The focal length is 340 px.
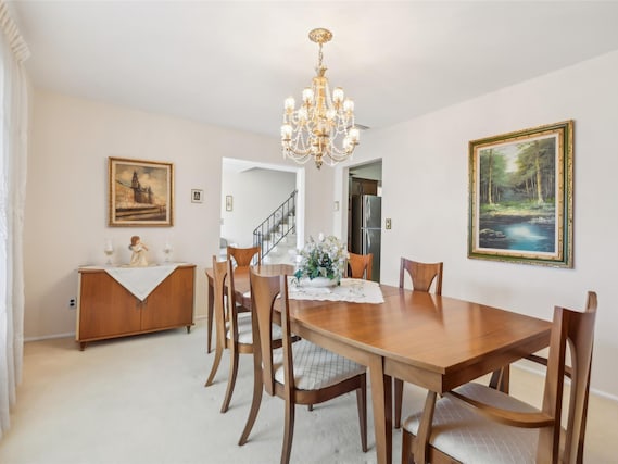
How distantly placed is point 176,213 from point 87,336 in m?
1.55

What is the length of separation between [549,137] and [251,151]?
3.35m

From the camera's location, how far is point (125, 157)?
3789 millimetres

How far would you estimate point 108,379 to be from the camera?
263 cm

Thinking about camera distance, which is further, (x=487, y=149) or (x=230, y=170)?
(x=230, y=170)

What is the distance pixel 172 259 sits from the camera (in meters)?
4.05

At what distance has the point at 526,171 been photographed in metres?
2.82

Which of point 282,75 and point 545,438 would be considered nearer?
point 545,438

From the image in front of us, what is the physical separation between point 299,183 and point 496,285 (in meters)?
3.04

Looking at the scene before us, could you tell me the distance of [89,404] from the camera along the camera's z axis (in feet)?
7.42

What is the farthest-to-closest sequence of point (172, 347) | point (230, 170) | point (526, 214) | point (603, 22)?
point (230, 170), point (172, 347), point (526, 214), point (603, 22)

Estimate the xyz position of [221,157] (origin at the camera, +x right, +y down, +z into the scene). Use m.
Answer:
(-1.12, -0.96, 4.38)

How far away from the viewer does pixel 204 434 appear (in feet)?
6.40

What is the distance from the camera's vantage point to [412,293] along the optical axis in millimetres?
2299

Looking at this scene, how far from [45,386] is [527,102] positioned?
4.37 m

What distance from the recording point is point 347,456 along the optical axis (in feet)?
5.71

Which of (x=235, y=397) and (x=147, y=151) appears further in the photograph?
(x=147, y=151)

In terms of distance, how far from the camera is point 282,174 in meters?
8.45

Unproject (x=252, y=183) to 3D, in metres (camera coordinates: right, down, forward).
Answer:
(-1.35, -1.18, 8.25)

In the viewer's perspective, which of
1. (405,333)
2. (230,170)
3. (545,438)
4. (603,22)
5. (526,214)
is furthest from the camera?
(230,170)

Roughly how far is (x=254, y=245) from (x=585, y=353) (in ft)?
24.4

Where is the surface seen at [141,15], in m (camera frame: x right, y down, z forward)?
(-1.02, -1.32, 2.12)

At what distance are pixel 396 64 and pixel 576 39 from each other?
1.18 meters
